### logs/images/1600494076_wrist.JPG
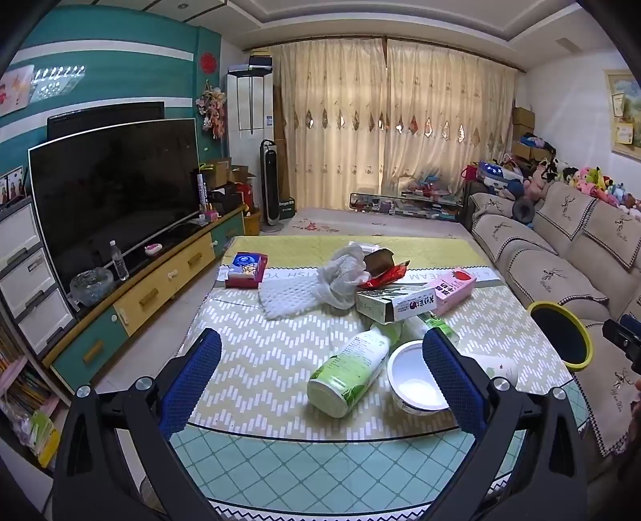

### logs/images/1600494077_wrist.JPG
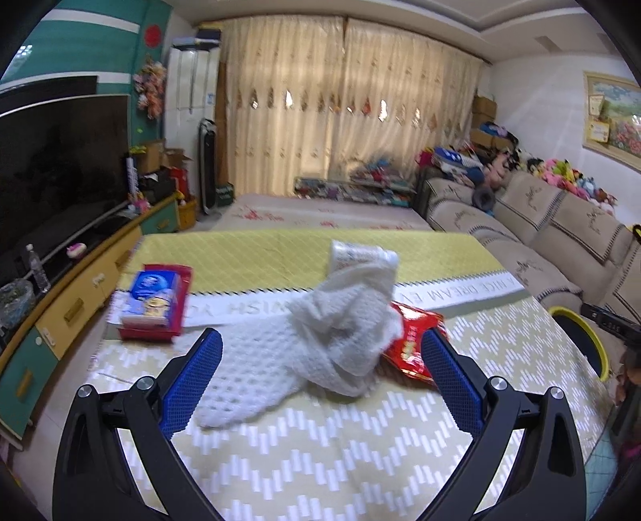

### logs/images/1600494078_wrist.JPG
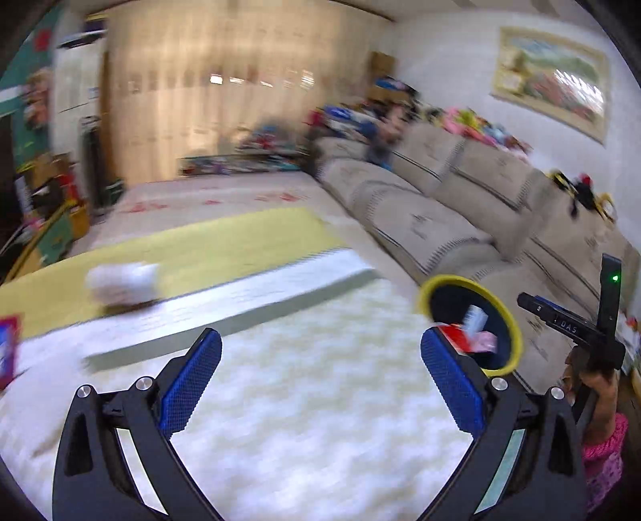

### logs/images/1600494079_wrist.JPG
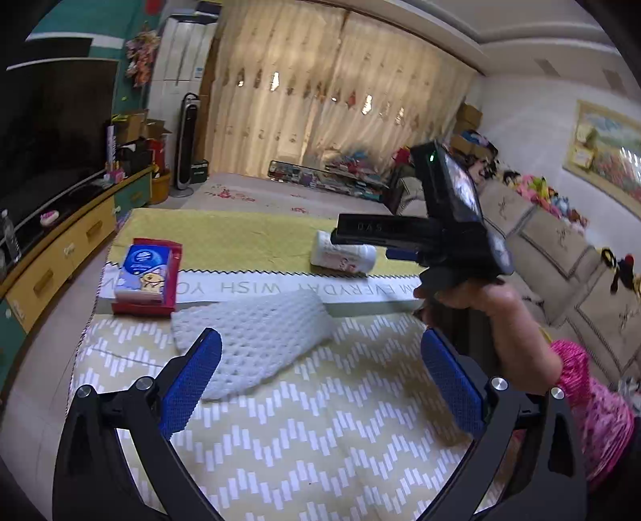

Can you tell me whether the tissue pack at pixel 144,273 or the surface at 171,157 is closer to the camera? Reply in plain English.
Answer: The closer one is the tissue pack at pixel 144,273.
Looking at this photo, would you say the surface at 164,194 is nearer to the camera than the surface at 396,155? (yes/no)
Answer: yes
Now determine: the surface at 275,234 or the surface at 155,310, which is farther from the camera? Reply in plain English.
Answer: I'd go with the surface at 275,234.
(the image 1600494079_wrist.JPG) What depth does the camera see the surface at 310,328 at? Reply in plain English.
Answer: 0.218m or so.
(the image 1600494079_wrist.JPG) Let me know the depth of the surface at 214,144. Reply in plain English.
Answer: Looks like 2.329m.
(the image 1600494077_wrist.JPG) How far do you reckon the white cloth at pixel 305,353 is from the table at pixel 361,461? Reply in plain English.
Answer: My estimate is 0.093m.
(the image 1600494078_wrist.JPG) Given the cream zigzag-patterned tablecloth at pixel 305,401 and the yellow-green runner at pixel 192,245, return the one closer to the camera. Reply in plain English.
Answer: The cream zigzag-patterned tablecloth is closer.
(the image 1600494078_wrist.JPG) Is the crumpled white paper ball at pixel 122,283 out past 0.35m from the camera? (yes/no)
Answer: no
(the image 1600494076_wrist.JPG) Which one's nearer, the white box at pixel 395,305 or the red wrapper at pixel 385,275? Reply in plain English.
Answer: The nearer one is the white box.
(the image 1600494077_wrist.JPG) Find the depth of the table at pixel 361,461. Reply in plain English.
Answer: Approximately 0.127m.
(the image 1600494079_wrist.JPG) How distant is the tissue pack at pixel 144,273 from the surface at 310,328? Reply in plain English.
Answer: roughly 0.168m
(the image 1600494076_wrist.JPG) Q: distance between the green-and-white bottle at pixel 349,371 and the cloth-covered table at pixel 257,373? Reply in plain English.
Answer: I'd say 0.125m.
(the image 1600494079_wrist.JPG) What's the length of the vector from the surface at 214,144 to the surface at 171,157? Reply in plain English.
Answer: It's about 0.638m.
